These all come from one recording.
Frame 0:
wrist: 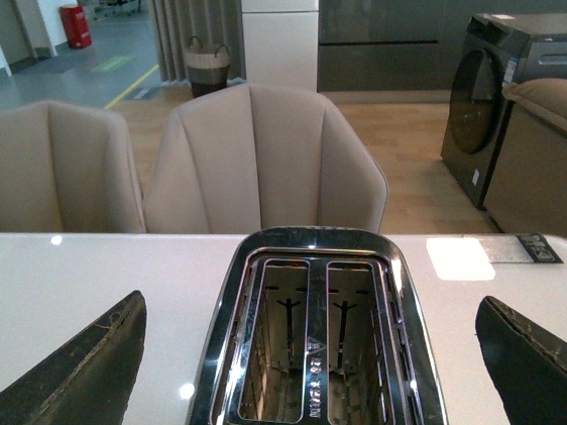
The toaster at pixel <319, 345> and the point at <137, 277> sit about 438 mm from each other.
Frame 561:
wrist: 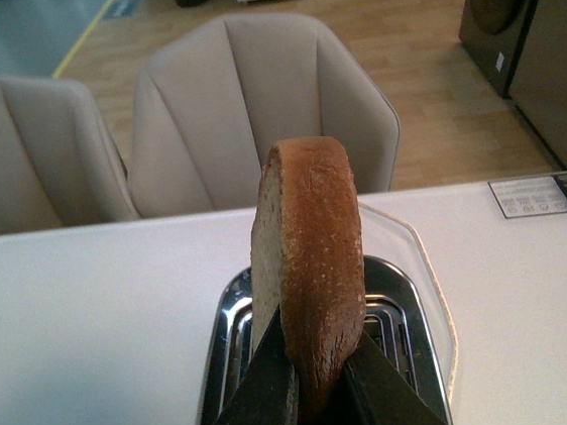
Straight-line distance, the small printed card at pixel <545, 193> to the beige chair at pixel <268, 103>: 479 mm.
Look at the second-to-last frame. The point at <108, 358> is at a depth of 79 mm.
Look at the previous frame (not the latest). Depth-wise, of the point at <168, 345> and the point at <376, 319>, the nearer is the point at <376, 319>.
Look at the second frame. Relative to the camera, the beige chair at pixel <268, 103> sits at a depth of 761 mm.
